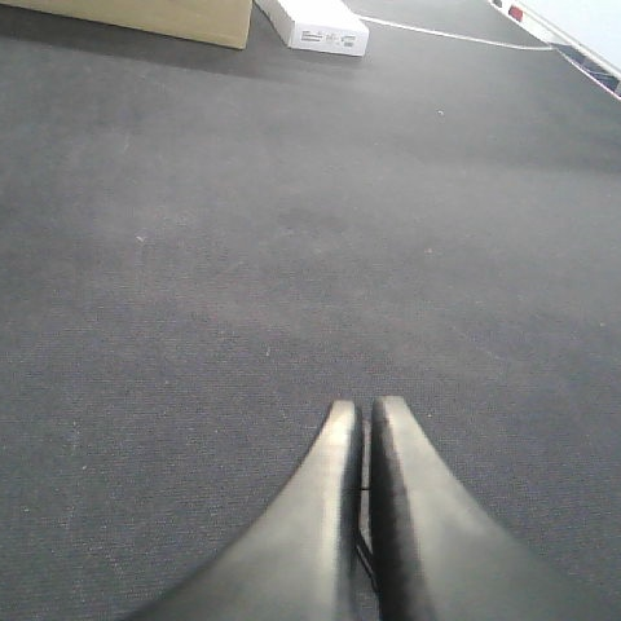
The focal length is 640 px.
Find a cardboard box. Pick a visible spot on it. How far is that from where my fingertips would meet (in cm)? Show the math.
Where the fingertips would meet: pixel (369, 441), depth ≈ 12.0 cm
Cardboard box: pixel (309, 25), depth ≈ 105.2 cm
Ahead = object depth - fingertip depth = 105.2 - 12.0 = 93.2 cm
Right of the fingertips ≈ -9.6 cm
Down from the fingertips ≈ -45.2 cm
Total distance = √(ahead² + right² + down²) = √(93.2² + (-9.6)² + (-45.2)²) = 104.0 cm
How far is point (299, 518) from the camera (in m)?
0.078
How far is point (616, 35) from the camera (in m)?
1.372
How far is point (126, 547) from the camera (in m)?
0.331
